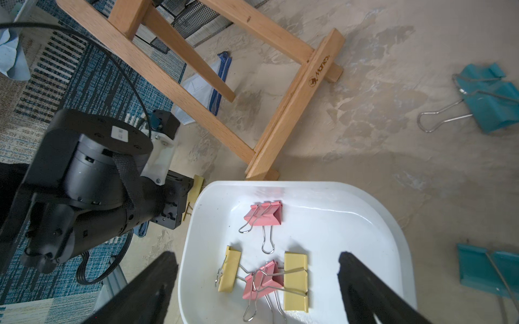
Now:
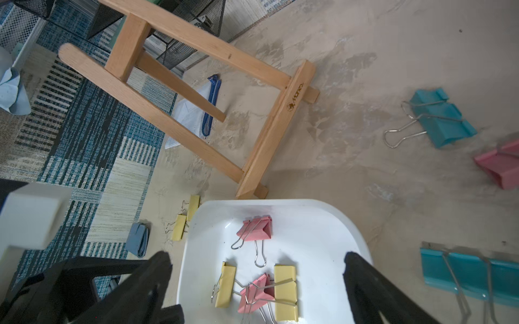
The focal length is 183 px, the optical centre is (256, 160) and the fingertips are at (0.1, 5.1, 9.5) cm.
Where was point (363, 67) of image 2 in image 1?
[397, 42]
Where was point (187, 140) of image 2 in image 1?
[196, 112]
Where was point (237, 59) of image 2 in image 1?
[257, 24]
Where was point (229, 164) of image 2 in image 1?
[241, 143]
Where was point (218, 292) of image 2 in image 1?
[221, 276]
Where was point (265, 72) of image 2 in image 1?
[286, 41]
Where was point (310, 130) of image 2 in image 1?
[331, 112]
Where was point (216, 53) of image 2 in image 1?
[234, 14]
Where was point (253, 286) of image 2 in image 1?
[260, 273]
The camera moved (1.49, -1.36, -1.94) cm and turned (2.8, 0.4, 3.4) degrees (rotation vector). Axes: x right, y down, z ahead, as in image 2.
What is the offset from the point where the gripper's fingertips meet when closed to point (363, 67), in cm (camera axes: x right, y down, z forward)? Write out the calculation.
Match in image 1: (397, 42)
Lens distortion: small
Without the rotation = (397, 42) rotated by (-2.8, -0.4, -3.4) degrees = (384, 47)
Disparity in x = 384 - 363 = 21 px
Pixels from centre = 384 - 256 = 128 px
Depth = (focal length · move right - pixels from centre · move ahead) / disparity = (183 · 1.49 - 128 · (-1.94)) / 21 = (272.67 - (-248.32)) / 21 = 520.99 / 21 = 24.8 cm
Right of the camera ≈ 14.7 cm
Down from the camera ≈ -11.9 cm
From the fingertips = (right, down, depth) - fingertips = (14.7, -11.9, 24.8) - (0.1, 5.1, 9.5) = (14.6, -17.0, 15.3) cm
Between the fingers? no
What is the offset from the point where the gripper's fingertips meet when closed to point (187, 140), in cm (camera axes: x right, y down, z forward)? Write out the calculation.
Match in image 1: (196, 112)
Lens distortion: small, but non-square pixels can throw off triangulation
Depth by eye ≈ 23.1 cm
Right of the camera = (x - centre x) · depth / focal length = (187 - 256) · 23.1 / 183 = -8.7 cm
Down from the camera = (y - centre y) · depth / focal length = (140 - 160) · 23.1 / 183 = -2.5 cm
From the fingertips = (right, down, depth) - fingertips = (-8.7, -2.5, 23.1) - (0.1, 5.1, 9.5) = (-8.8, -7.6, 13.6) cm
Between the fingers? no
